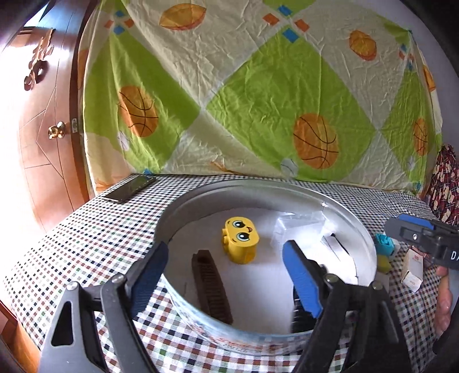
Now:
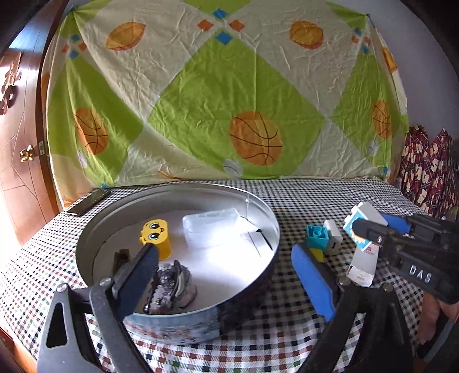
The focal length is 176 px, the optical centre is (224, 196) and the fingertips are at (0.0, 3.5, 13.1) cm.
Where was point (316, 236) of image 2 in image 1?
[384, 243]
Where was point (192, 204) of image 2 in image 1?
[263, 202]
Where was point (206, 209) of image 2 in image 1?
[278, 209]
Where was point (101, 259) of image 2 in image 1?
[172, 261]
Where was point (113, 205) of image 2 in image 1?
[185, 195]
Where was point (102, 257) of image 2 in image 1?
[175, 259]
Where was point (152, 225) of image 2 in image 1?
[235, 224]
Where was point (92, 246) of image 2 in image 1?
[162, 246]
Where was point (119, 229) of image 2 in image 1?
[184, 224]
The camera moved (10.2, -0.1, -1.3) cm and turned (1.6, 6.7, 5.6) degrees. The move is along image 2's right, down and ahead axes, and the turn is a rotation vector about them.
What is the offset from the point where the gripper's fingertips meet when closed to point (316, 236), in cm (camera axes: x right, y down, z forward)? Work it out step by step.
In image 1: (384, 243)
Lens distortion: too large to triangulate
Estimated depth: about 21.6 cm
Right of the camera: about 12.8 cm
Down from the camera: about 5.6 cm
Offset = (right, down, depth) - fingertips = (12.8, 5.6, 21.6) - (0.0, 3.5, 13.1) = (12.8, 2.1, 8.5) cm
Between the fingers? no
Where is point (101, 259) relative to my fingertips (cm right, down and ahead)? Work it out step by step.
In image 1: (172, 261)
Lens distortion: too large to triangulate
Estimated depth: about 19.9 cm
Right of the camera: about -18.1 cm
Down from the camera: about 9.3 cm
Offset = (right, down, depth) - fingertips = (-18.1, 9.3, 19.9) - (0.0, 3.5, 13.1) = (-18.1, 5.8, 6.8) cm
Between the fingers? no
